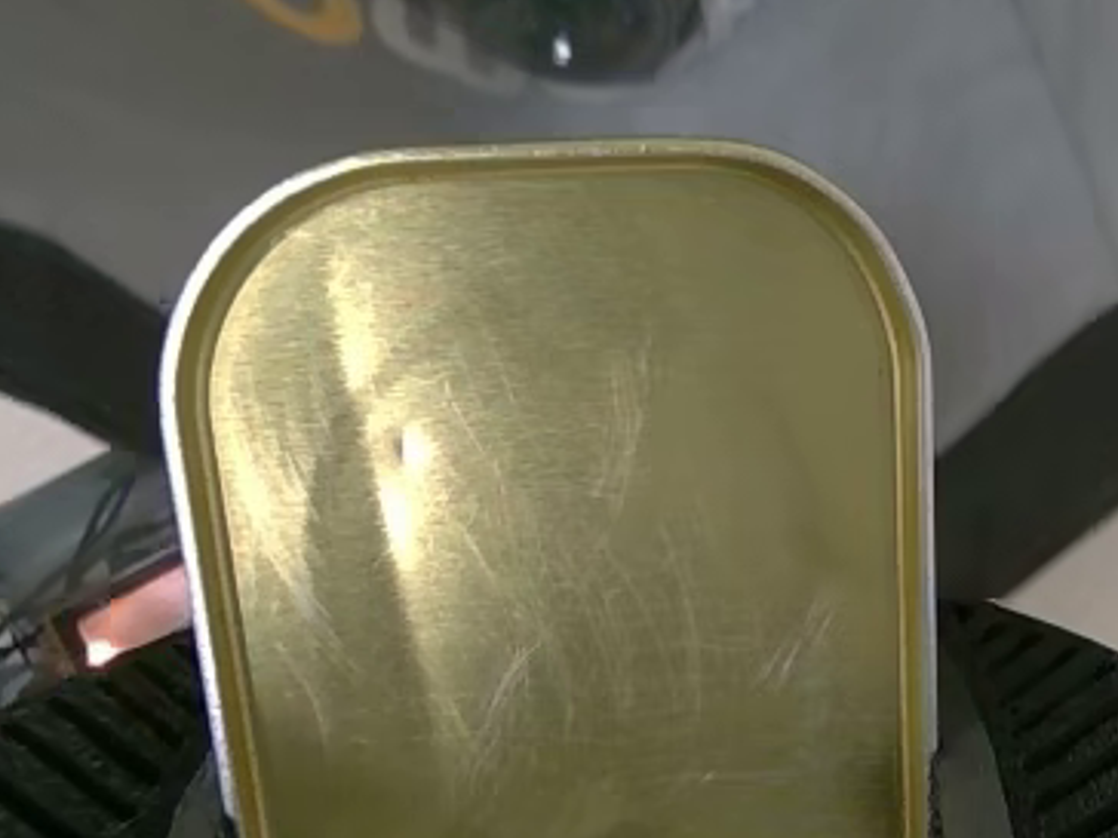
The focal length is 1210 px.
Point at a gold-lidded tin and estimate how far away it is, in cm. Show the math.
Pixel: (554, 455)
Endpoints: (215, 721), (928, 710)
Apparent size = √((928 - 215)² + (721 - 710)²) = 713 px
Real size ≈ 5.3 cm
Depth = focal length · real size / apparent size = 1210 · 5.3 / 713 = 9.0 cm
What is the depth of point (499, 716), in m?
0.090
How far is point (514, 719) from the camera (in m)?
0.090
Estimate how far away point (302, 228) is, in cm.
8.4
